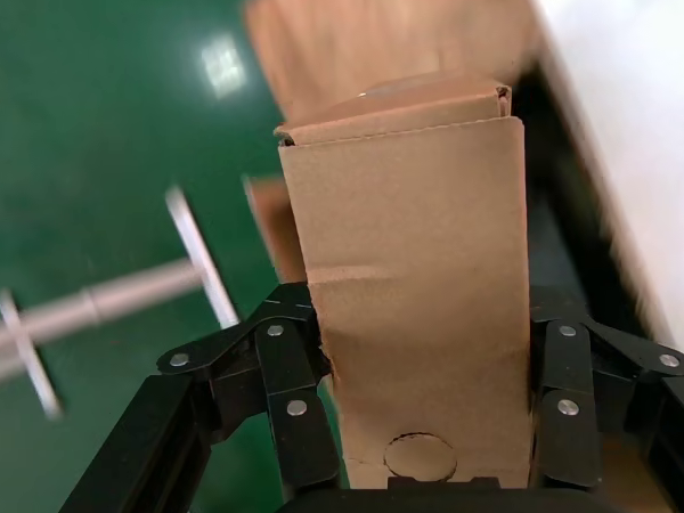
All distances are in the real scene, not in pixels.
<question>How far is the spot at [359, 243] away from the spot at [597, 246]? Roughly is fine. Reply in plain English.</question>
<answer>Around 511 millimeters.</answer>
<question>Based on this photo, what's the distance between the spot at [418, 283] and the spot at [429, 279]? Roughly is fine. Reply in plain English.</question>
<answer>Roughly 3 millimeters.</answer>
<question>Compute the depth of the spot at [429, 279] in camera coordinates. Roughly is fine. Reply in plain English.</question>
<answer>119 millimeters or so.</answer>
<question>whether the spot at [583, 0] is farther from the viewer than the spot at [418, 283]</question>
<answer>Yes</answer>
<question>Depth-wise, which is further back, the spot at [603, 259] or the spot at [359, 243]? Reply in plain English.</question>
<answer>The spot at [603, 259] is farther.</answer>
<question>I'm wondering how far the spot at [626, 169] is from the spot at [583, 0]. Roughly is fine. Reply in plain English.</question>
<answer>Roughly 176 millimeters.</answer>
